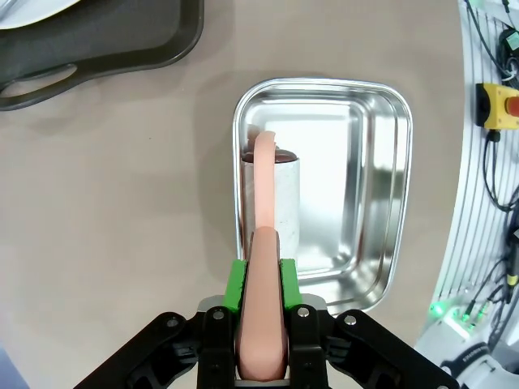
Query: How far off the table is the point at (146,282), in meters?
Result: 0.000 m.
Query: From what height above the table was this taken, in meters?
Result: 0.233 m.
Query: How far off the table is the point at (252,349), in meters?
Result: 0.163 m.
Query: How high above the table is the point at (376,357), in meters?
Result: 0.175 m.
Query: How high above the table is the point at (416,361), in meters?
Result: 0.184 m.
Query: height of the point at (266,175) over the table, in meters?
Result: 0.070 m.
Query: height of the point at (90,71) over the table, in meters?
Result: 0.022 m.
